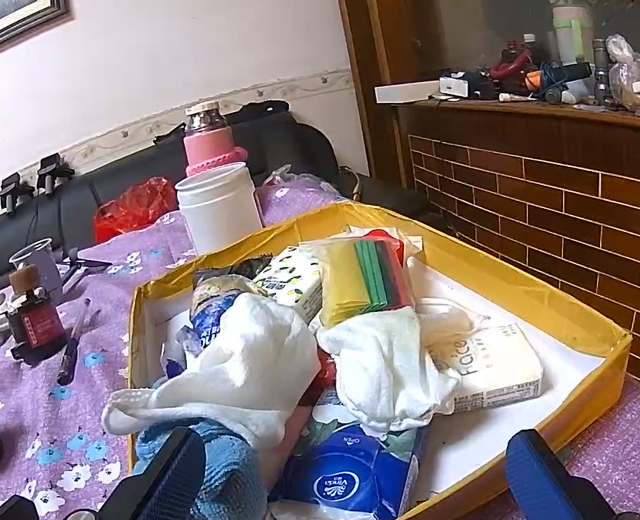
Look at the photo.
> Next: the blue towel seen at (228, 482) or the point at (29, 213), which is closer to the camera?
The blue towel seen at (228, 482).
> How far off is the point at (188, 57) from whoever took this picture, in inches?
The point at (188, 57) sits about 63.3 inches away.
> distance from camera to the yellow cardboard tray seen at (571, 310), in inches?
7.7 inches or so.
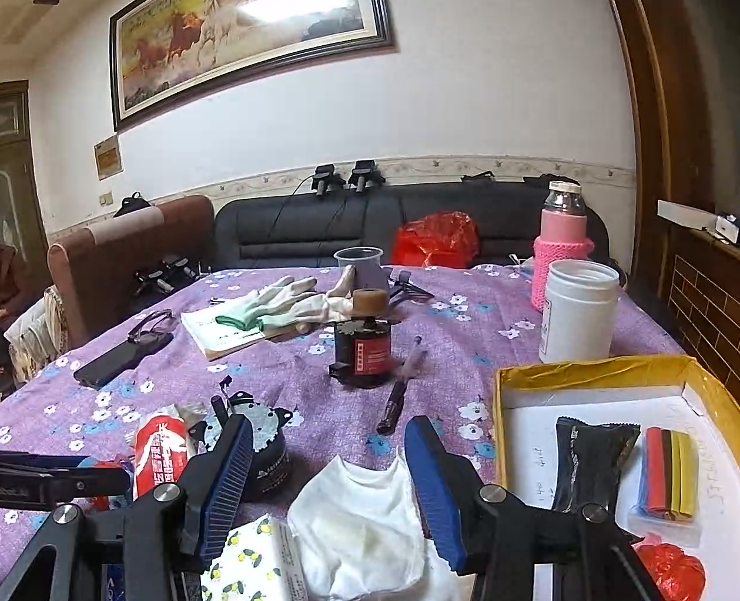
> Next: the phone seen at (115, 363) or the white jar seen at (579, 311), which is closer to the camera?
The white jar.
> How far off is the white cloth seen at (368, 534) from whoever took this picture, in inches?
The white cloth seen at (368, 534) sits about 6.3 inches away.
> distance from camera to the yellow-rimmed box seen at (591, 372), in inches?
11.0 inches or so.
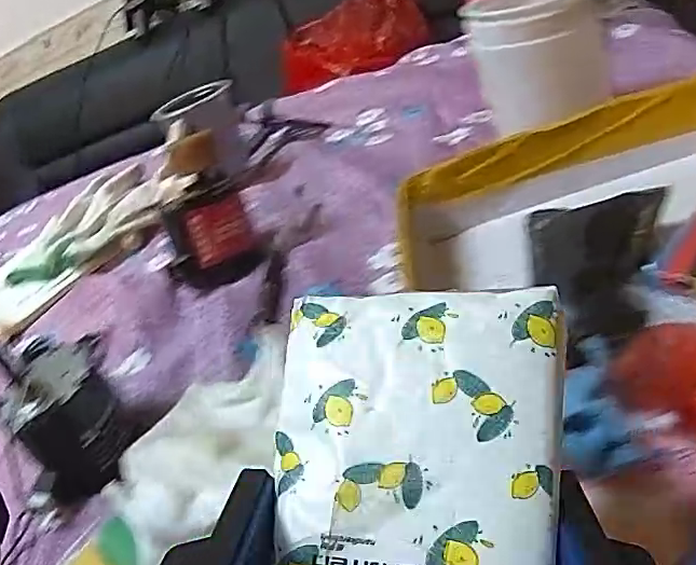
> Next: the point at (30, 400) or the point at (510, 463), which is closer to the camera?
The point at (510, 463).
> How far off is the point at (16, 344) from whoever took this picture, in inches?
The point at (16, 344) sits about 18.5 inches away.
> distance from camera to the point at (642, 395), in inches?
7.0 inches or so.
